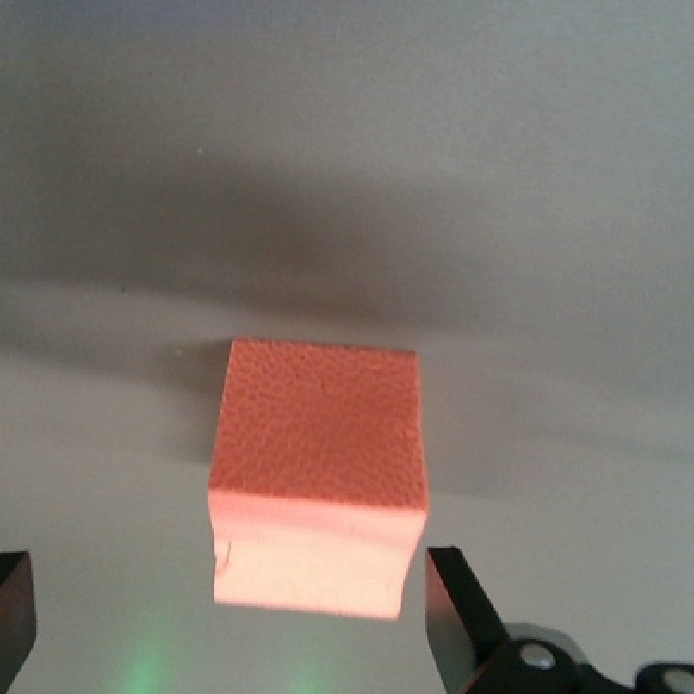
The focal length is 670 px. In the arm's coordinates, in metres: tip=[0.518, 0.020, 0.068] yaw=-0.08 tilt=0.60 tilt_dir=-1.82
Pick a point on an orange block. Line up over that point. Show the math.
Orange block: at (321, 472)
Spot straight below the gripper: (239, 504)
Offset right in the image ≈ 0.021 m
Offset up in the image ≈ 0.004 m
Image right, in the arm's axes = (cos(yaw), sin(yaw)) = (cos(-0.08), sin(-0.08)) = (0.997, -0.080)
Image up, in the arm's axes = (-sin(yaw), cos(yaw)) = (0.080, 0.997)
Move = offset right * image right + offset up * image up = 0.021 * (0.997, -0.080) + 0.004 * (0.080, 0.997) = (0.021, 0.002) m
New position = tip + move = (0.518, 0.020) + (0.021, 0.002) = (0.539, 0.022) m
Distance to move = sqrt(0.021^2 + 0.002^2) = 0.021 m
Lined up before the move (within 0.02 m)? 0.021 >= 0.02, so no
